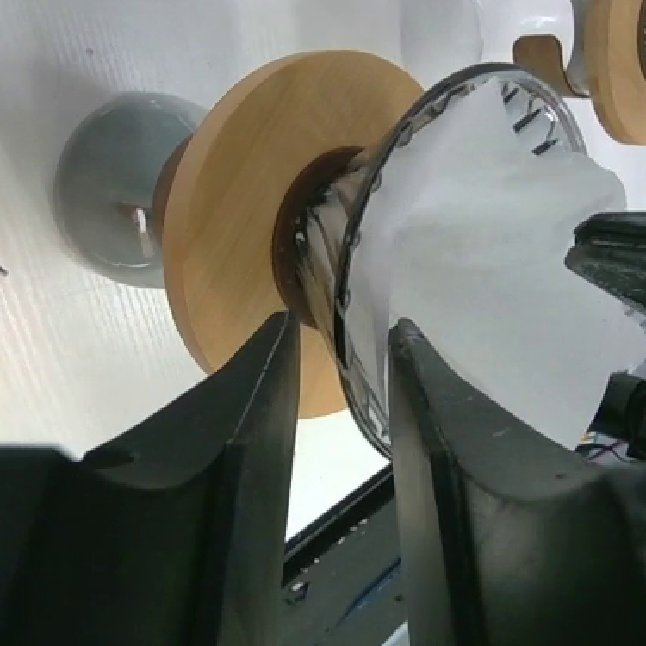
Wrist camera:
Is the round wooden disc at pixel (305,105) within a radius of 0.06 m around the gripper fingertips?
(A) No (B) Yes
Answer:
A
